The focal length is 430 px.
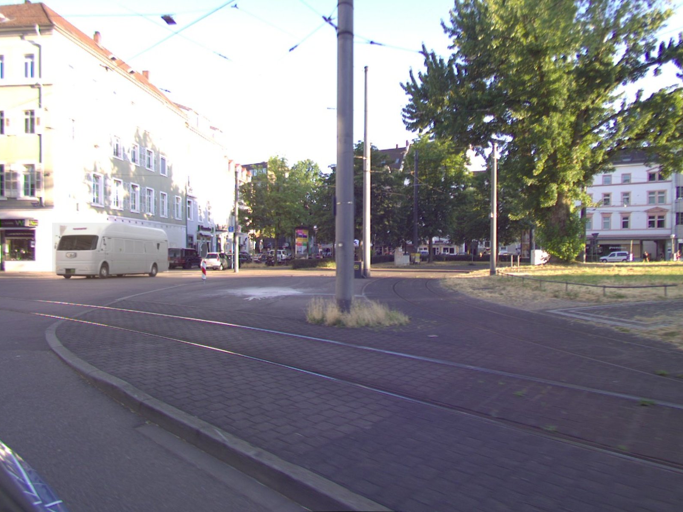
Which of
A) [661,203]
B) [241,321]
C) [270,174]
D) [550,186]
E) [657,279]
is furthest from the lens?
[661,203]

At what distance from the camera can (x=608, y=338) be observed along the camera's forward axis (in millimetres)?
7910

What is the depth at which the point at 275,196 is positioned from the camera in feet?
146

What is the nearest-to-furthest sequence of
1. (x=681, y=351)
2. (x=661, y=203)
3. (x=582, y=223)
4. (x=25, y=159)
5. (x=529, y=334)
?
1. (x=681, y=351)
2. (x=529, y=334)
3. (x=582, y=223)
4. (x=25, y=159)
5. (x=661, y=203)

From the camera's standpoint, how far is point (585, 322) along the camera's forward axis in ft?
30.1

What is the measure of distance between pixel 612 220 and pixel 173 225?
66.7 m

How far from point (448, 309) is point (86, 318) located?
9.41 m

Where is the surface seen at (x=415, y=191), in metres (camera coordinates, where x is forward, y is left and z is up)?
(42.41, -7.43, 6.27)

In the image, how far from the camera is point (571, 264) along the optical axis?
89.8ft

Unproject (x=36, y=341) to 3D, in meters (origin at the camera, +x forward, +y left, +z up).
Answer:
(7.87, 5.47, -1.50)

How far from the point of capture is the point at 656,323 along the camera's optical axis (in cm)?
836

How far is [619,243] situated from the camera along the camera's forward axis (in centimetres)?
6805

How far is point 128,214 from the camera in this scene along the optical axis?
40.1m

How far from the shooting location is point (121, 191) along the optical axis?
39000 millimetres

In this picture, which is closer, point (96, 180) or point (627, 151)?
point (627, 151)

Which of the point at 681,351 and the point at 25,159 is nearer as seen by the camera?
the point at 681,351

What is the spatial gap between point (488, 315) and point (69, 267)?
3273 centimetres

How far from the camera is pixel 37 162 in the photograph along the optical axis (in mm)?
31359

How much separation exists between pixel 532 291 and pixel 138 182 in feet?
126

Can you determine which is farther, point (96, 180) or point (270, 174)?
point (270, 174)

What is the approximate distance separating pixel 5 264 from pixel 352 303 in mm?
30494

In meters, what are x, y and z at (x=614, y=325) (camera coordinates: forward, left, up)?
(8.57, -5.64, -1.40)

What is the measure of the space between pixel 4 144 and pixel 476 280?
3394 cm
